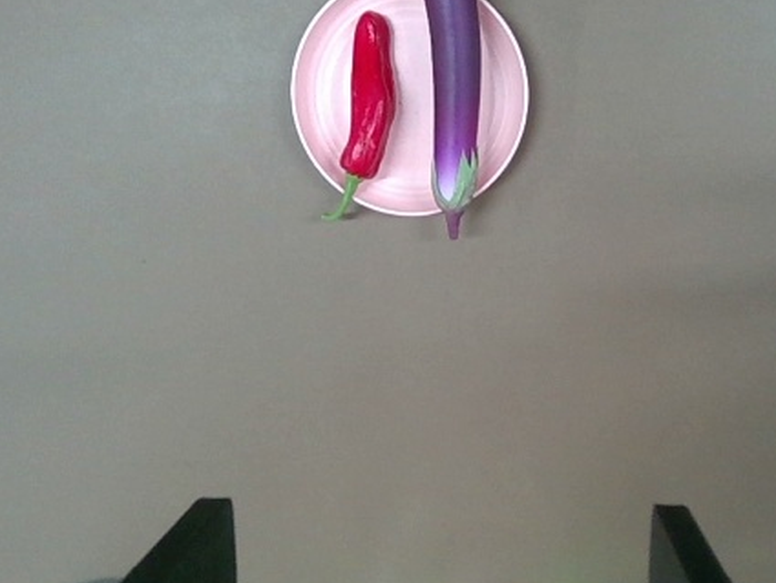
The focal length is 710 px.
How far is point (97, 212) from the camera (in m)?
0.65
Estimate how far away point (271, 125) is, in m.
0.62
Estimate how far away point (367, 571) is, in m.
0.73
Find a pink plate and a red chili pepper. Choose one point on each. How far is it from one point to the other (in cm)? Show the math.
Pink plate: at (322, 105), depth ≈ 60.8 cm
Red chili pepper: at (375, 92), depth ≈ 57.0 cm
Difference across the image ≈ 5.2 cm
Depth difference = 60.8 - 57.0 = 3.8 cm
Total distance = √(difference across the image² + depth difference²) = √(5.2² + 3.8²) = 6.4 cm
